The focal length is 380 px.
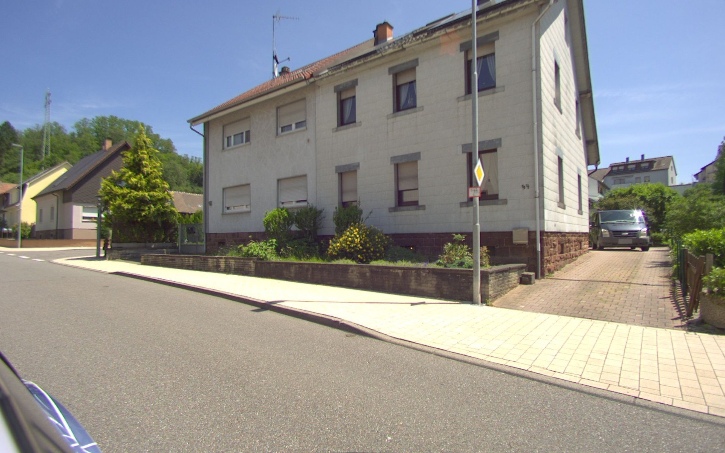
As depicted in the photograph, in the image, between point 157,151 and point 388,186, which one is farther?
point 157,151

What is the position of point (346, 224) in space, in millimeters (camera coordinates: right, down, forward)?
(-332, -27, 11879)

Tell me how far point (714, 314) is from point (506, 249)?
484 centimetres

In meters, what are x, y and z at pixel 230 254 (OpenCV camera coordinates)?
(-4.46, 1.01, 13.28)

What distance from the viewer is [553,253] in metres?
10.3

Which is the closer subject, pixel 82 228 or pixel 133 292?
pixel 133 292

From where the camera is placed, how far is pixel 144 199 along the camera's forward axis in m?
19.6

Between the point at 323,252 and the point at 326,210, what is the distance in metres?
2.07

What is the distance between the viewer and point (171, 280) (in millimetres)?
11142

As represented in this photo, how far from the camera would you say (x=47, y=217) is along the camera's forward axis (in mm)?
38147

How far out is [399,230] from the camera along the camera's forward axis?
487 inches

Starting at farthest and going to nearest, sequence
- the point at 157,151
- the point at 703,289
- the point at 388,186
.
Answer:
the point at 157,151 → the point at 388,186 → the point at 703,289

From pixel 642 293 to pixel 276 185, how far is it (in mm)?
12960

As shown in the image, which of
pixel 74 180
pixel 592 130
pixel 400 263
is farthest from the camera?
pixel 74 180

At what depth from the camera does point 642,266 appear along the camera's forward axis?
37.7 feet

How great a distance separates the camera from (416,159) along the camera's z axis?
12.0 m

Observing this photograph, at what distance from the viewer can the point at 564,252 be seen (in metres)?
11.8

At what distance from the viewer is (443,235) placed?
37.5 ft

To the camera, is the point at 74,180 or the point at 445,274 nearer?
the point at 445,274

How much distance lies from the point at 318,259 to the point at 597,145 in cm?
1393

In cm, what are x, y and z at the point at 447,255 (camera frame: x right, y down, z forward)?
(232, 74, 966)

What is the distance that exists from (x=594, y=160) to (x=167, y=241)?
22.4m

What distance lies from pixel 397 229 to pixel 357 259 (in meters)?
2.34
